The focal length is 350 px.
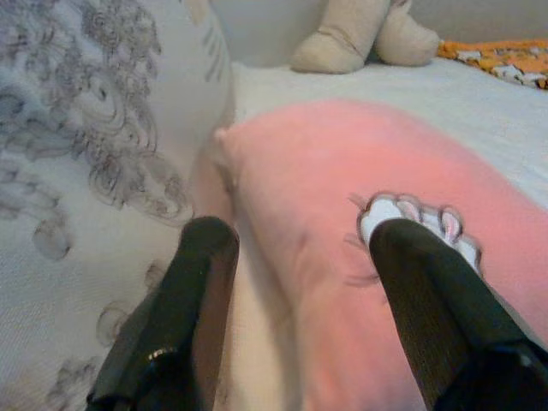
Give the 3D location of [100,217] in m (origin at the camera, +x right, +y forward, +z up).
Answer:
(-0.099, 0.195, -0.006)

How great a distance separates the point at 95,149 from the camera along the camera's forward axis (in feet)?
0.686

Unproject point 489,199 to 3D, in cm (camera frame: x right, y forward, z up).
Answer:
(15.7, 25.9, 0.5)

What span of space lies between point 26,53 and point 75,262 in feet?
0.365

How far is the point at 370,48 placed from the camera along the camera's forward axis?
41.77 inches

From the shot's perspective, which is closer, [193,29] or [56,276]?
[56,276]

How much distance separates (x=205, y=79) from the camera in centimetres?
51.8

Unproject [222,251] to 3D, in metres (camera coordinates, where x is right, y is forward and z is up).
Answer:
(-0.013, 0.085, -0.011)

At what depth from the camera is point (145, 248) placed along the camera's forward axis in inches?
8.78

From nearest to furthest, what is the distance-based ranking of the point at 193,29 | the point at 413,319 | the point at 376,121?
the point at 413,319
the point at 376,121
the point at 193,29

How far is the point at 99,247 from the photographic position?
0.609ft

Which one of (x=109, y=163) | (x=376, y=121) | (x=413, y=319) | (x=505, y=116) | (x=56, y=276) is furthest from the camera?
(x=505, y=116)

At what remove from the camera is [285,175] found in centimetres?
31.0

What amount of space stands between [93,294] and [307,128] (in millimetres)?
254

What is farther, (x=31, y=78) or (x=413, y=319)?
(x=31, y=78)

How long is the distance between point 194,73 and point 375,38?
795 millimetres

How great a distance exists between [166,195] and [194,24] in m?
0.372

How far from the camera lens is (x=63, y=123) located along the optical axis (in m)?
0.190

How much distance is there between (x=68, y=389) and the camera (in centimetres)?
14.4

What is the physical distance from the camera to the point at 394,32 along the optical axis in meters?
1.072

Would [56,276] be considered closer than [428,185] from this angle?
Yes

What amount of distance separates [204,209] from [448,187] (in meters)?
0.220

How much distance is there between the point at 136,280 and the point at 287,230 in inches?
4.50
